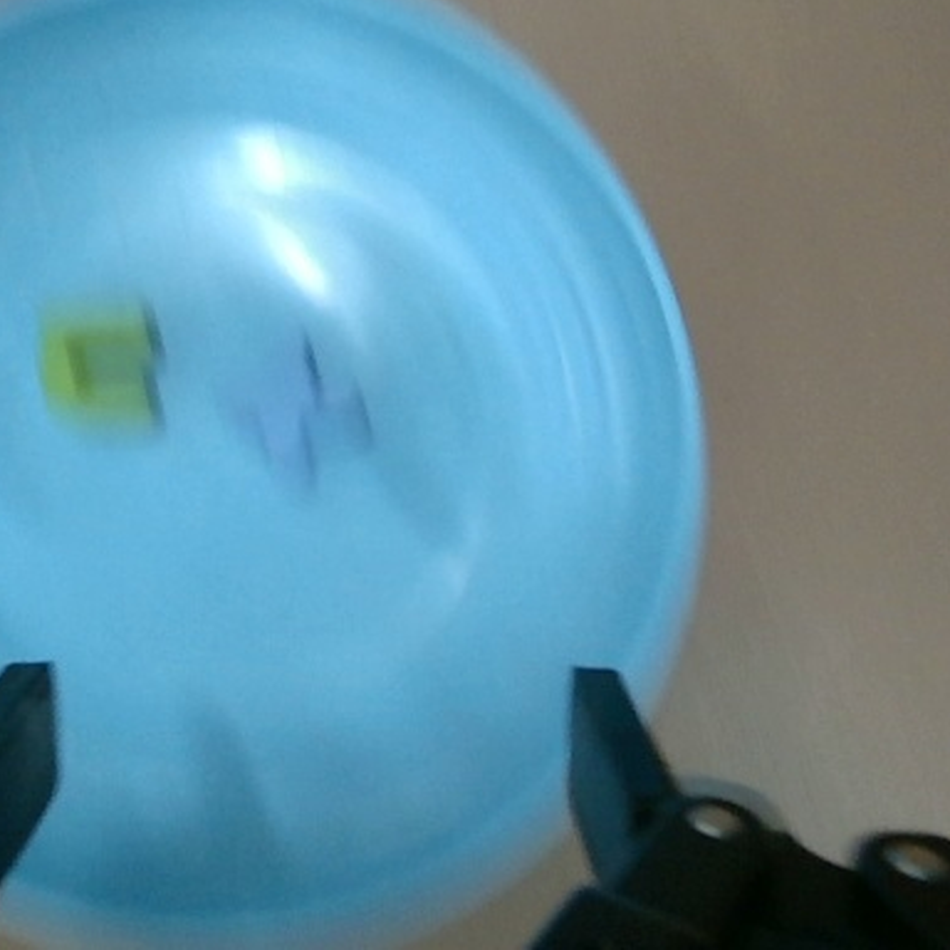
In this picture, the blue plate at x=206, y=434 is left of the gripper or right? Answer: left
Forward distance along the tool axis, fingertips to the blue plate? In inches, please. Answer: ~1.9 inches
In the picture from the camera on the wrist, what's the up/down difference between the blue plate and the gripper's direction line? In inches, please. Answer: up by 1.7 inches
